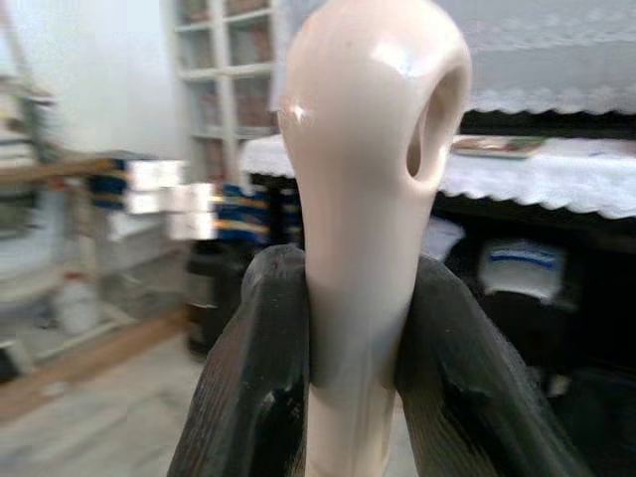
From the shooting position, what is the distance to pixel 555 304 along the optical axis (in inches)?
33.61

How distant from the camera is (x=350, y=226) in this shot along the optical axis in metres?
0.065

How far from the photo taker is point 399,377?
0.080m

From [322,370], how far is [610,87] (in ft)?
3.964

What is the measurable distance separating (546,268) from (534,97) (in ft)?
1.545

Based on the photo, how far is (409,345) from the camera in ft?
0.243

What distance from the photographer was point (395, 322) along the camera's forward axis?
0.074 metres

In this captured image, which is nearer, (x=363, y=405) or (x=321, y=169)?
(x=321, y=169)

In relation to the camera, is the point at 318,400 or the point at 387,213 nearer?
the point at 387,213

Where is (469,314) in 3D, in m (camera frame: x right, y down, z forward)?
(0.025, 0.013, 0.068)

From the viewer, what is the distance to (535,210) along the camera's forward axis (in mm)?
913

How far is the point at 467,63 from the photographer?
65mm

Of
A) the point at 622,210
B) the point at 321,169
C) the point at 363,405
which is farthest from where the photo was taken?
the point at 622,210

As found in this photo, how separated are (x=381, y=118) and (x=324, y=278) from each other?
2.9 centimetres

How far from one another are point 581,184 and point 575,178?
17mm

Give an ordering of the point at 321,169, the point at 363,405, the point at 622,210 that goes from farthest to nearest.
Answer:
1. the point at 622,210
2. the point at 363,405
3. the point at 321,169

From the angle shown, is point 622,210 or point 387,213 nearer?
point 387,213

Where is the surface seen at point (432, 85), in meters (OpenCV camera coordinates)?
(0.017, -0.022, 0.061)

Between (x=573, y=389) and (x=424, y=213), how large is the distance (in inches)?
41.02

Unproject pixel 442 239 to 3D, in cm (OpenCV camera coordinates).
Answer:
(31.5, 0.9, 104.6)

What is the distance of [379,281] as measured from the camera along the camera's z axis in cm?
6.9

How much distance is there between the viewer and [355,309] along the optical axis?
7.1 centimetres

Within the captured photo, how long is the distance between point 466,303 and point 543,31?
120.0 centimetres
